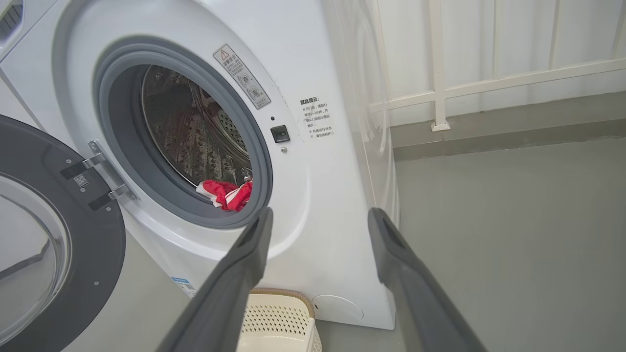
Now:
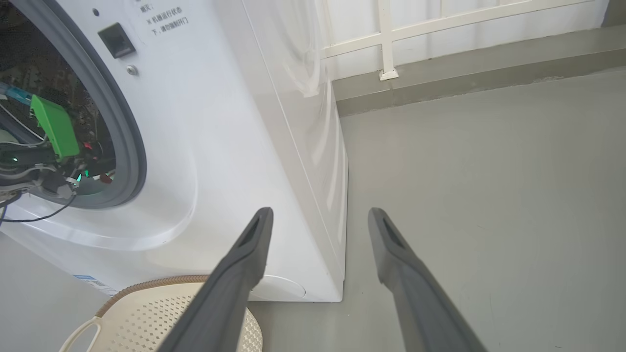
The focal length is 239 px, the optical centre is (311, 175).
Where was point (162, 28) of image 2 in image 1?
[316, 135]
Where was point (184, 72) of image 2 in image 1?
[321, 157]
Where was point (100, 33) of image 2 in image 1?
[271, 129]
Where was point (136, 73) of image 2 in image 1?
[285, 151]
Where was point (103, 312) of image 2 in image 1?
hidden
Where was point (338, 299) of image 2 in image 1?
[391, 327]
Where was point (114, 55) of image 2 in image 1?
[276, 141]
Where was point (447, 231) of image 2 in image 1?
[494, 279]
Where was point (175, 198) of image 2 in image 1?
[280, 227]
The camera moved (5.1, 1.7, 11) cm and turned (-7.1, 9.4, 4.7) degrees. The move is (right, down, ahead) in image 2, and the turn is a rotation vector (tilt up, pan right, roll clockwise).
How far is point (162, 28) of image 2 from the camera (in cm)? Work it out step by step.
Match in image 1: (316, 135)
Lens distortion: small
Without the rotation = (316, 135) rotated by (7.1, -9.4, -4.7) degrees = (271, 104)
Parallax in x = 271 - 162 = 109 px
Pixels from centre = 271 - 311 = -40 px
Depth = (focal length * move right - pixels from centre * move ahead) / parallax = (239 * 5.1 - (-40) * 11) / 109 = (1218.9 - (-440)) / 109 = 1658.9 / 109 = 15.2 cm
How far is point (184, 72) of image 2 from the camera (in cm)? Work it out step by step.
Match in image 1: (321, 157)
Lens distortion: small
Without the rotation = (321, 157) rotated by (7.1, -9.4, -4.7) degrees = (279, 127)
Parallax in x = 279 - 184 = 95 px
Pixels from centre = 279 - 311 = -32 px
Depth = (focal length * move right - pixels from centre * move ahead) / parallax = (239 * 5.1 - (-32) * 11) / 95 = (1218.9 - (-352)) / 95 = 1570.9 / 95 = 16.5 cm
